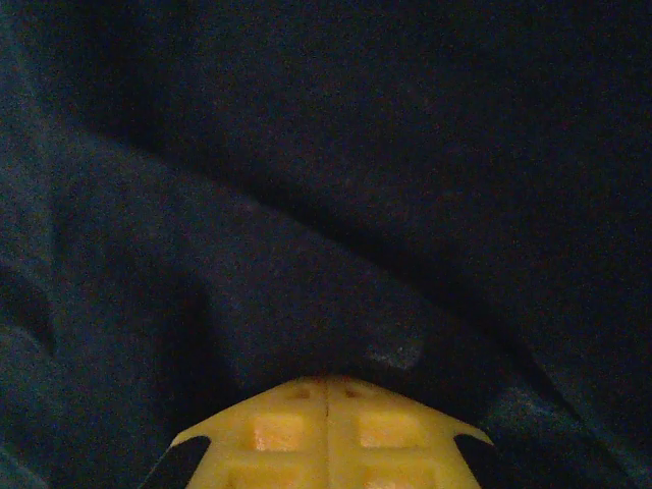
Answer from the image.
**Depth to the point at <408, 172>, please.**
7.0 centimeters

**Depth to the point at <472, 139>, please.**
6.3 centimeters

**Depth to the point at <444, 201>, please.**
6.9 centimeters

